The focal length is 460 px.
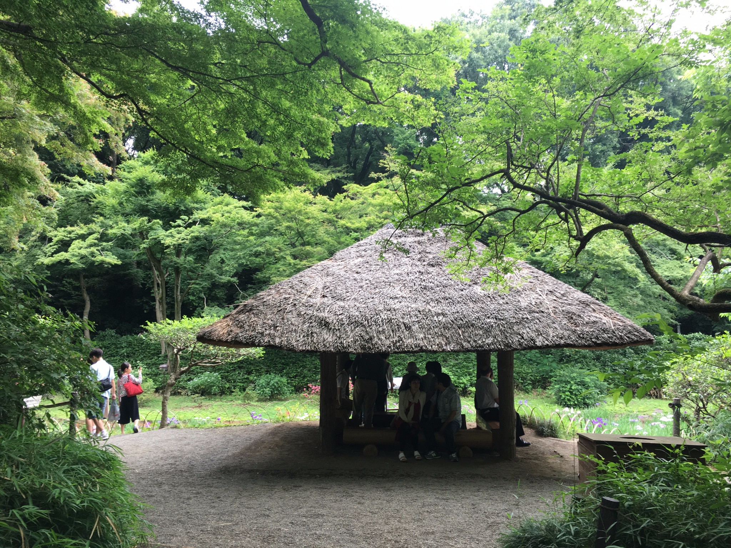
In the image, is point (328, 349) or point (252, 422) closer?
point (328, 349)

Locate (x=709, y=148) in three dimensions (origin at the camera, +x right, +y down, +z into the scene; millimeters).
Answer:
(2603, -947, 3486)

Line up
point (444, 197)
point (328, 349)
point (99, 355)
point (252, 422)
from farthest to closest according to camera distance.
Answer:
point (252, 422), point (99, 355), point (328, 349), point (444, 197)

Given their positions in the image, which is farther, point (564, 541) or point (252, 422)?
point (252, 422)

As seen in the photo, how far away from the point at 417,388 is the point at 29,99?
6752 mm

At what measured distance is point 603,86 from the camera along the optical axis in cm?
392

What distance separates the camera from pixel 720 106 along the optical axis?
322 cm

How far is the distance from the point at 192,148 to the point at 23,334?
9.62ft

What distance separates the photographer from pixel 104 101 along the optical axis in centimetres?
547

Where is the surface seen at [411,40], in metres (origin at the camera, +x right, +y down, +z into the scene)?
(0.47, -2.41, 4.73)

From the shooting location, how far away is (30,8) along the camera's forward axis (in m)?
3.70

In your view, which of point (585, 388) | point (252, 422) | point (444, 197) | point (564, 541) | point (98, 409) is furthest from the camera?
point (585, 388)

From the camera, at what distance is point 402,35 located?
4.72m

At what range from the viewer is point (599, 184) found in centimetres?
504

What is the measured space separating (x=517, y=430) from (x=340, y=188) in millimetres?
14637

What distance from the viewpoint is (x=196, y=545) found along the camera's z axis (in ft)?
12.4

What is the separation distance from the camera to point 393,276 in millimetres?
7043

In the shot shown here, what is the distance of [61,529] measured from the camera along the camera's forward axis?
2789mm

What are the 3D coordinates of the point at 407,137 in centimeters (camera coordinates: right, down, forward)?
(147, -481, 1623)

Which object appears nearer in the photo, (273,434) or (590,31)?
(590,31)

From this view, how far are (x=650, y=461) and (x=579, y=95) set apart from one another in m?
3.07

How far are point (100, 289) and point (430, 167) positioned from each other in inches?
749

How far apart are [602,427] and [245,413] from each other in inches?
347
